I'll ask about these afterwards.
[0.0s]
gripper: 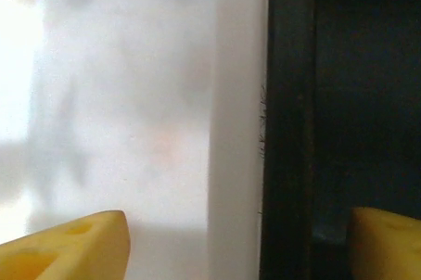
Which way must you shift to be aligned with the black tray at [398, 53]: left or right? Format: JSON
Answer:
{"answer": "right"}
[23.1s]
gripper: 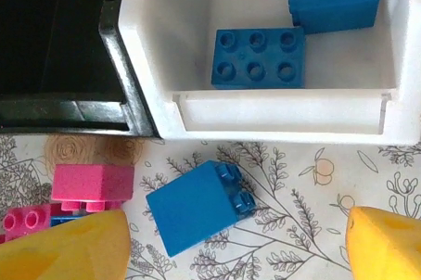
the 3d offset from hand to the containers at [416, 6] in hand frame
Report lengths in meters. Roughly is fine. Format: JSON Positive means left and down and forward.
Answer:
{"left_m": -0.06, "down_m": -0.05, "forward_m": 0.05}
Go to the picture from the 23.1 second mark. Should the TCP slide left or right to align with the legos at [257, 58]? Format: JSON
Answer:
{"answer": "right"}
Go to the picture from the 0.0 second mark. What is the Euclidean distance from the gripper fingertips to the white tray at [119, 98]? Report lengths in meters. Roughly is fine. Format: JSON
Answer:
{"answer_m": 0.09}
